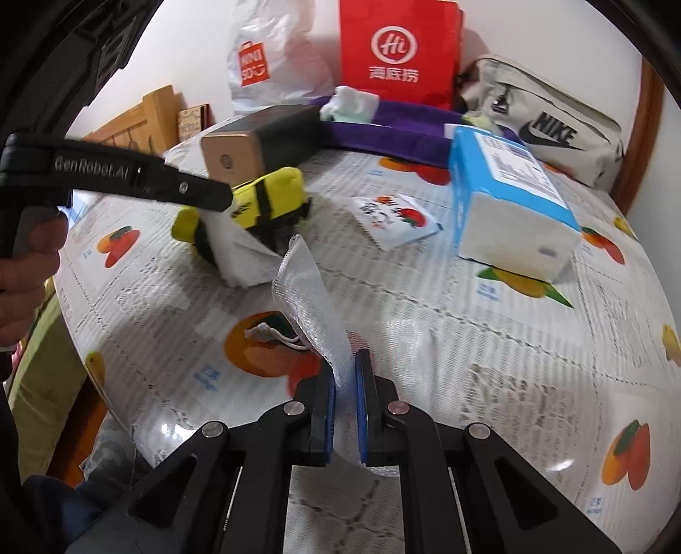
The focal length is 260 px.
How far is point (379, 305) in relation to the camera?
5.86 inches

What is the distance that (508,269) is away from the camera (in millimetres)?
167

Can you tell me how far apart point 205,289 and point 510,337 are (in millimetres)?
196

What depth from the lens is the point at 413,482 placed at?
46mm

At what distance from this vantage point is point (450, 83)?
34.3 cm

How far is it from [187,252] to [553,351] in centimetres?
27.2

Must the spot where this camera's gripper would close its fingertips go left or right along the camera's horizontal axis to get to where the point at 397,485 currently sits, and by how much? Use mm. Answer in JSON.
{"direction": "right", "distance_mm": 21}

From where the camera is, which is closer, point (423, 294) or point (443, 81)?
point (423, 294)

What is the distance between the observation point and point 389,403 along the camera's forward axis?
3.03 inches

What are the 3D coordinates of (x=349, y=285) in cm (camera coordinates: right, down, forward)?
(0.2, -0.3, 15.8)

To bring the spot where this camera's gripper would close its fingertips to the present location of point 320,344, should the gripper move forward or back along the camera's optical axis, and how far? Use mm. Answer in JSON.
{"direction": "back", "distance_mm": 21}

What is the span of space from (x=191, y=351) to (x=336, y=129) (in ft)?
0.921

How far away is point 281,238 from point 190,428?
0.135m

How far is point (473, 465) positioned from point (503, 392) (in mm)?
80

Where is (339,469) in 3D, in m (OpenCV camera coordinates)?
(-0.003, 0.077, 0.094)

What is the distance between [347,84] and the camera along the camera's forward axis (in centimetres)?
42.6

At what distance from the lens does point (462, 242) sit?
0.539ft

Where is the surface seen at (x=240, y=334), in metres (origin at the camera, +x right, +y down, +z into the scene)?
(-0.059, 0.025, 0.137)

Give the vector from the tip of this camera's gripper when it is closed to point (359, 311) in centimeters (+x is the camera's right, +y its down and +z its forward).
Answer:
(0.7, -2.5, 1.7)

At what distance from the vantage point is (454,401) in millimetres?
111

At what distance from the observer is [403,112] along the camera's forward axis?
0.389 m

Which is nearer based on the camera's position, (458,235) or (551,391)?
(551,391)

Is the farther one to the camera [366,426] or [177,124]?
[177,124]

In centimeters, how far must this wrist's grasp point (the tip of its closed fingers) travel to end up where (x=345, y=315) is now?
2.8

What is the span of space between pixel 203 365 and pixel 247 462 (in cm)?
9.1

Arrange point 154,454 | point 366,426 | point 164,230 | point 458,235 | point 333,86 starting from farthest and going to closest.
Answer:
1. point 333,86
2. point 164,230
3. point 458,235
4. point 154,454
5. point 366,426

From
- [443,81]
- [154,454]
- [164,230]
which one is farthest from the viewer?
[443,81]
